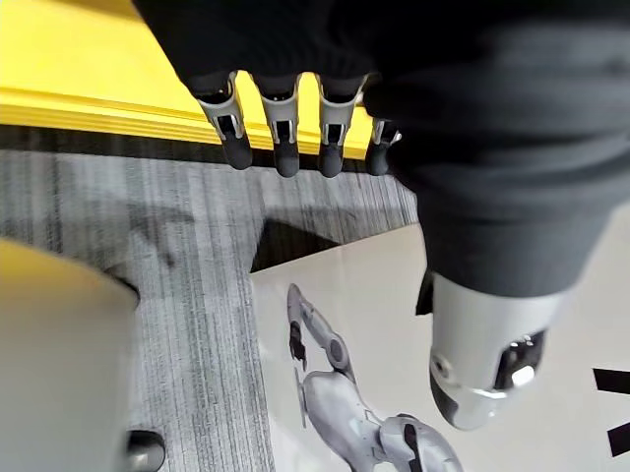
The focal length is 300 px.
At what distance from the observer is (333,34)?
0.056 meters

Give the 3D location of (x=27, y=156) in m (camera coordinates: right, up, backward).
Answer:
(-0.489, 0.138, -0.479)

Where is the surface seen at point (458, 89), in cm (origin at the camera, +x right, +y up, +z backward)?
(2.0, 2.3, -4.5)

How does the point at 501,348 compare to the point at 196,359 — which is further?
the point at 196,359

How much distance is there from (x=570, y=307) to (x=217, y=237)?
1.864ft

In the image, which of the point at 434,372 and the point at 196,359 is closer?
the point at 434,372

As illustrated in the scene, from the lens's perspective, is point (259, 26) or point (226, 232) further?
point (226, 232)

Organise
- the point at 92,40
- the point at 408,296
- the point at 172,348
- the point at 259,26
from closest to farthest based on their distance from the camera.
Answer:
the point at 259,26 → the point at 408,296 → the point at 92,40 → the point at 172,348

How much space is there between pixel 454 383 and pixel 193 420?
573 millimetres

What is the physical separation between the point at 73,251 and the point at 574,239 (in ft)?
2.081

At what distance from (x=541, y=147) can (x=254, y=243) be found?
24.74 inches

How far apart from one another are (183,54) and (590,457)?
27.7 centimetres

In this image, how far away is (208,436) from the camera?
51.2cm

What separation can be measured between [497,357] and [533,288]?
1.9 centimetres

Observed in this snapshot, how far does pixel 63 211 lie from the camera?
490mm

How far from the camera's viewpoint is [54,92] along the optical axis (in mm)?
356

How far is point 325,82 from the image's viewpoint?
0.389 ft

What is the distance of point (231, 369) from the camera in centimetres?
55.7

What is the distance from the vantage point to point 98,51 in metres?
0.383

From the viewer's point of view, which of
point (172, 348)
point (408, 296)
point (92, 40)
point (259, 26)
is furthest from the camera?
point (172, 348)

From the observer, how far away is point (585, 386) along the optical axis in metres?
0.173

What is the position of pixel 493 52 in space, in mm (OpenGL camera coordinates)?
(23, 26, -41)

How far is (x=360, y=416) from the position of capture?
0.333 meters
